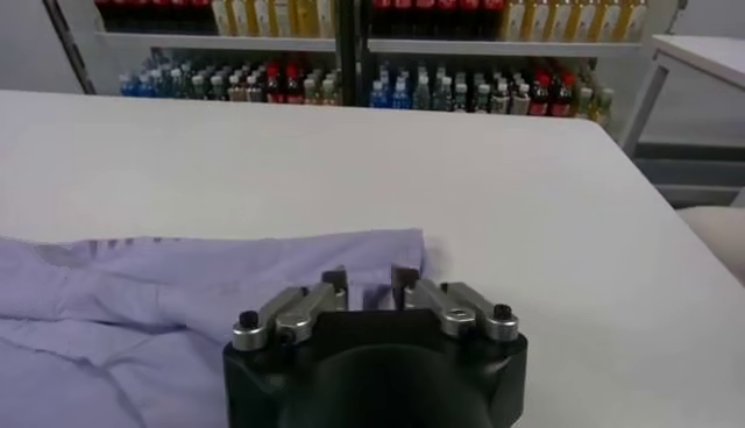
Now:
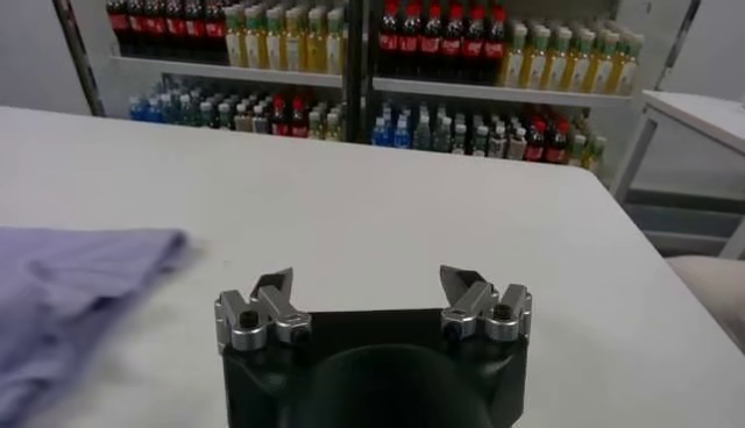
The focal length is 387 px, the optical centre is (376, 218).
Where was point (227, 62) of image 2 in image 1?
[216, 31]
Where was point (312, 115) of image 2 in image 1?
[307, 83]
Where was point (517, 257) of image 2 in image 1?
[520, 215]
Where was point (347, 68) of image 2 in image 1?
[340, 30]
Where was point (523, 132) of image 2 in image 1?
[526, 88]
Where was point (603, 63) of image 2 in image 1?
[610, 8]
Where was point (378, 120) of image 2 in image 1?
[376, 84]
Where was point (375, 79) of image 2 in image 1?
[370, 41]
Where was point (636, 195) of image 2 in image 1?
[645, 149]
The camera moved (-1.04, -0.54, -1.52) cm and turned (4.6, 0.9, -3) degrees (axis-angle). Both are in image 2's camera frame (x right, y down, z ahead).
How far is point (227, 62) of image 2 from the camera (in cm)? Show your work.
In image 1: (216, 31)
Lens distortion: small
Corrected for the turn = (216, 31) rotated by (-4.6, -0.9, 3) degrees = (224, 59)
Disparity in x = 224 - 227 = -3 px, too small to triangulate
Estimated depth ≈ 140.6 cm
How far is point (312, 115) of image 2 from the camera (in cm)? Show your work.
In image 1: (307, 83)
Lens distortion: small
Corrected for the turn = (307, 83) rotated by (-4.6, -0.9, 3) degrees = (309, 113)
Disparity in x = 309 - 312 = -3 px, too small to triangulate
Estimated depth ≈ 145.6 cm
